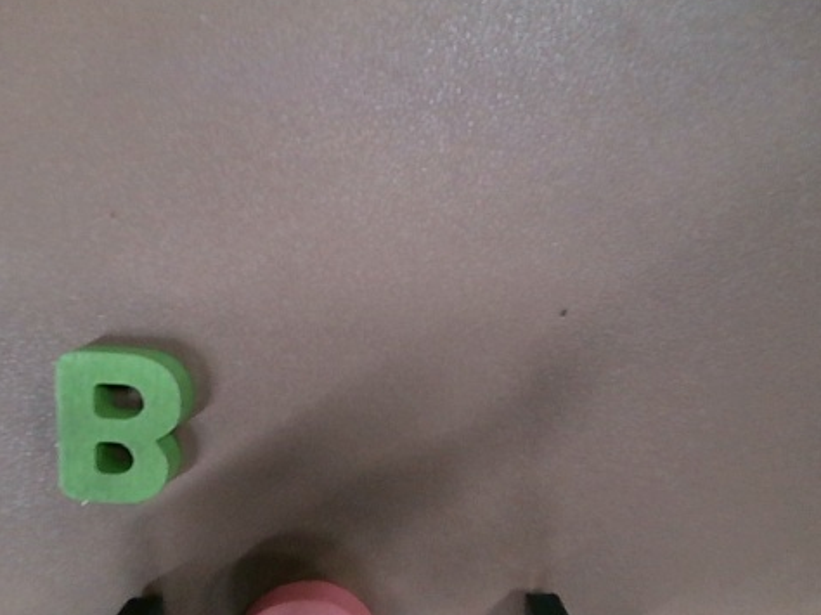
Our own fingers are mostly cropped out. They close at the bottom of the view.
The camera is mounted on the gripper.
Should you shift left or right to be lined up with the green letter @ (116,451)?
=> left
